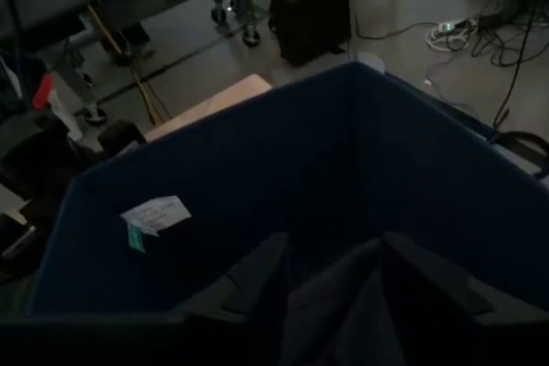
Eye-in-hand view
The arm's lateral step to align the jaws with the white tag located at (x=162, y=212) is 13.9 cm to the left.
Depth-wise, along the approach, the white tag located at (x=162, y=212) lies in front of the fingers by 18.4 cm.
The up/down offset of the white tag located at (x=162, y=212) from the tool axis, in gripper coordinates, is 7.2 cm down.
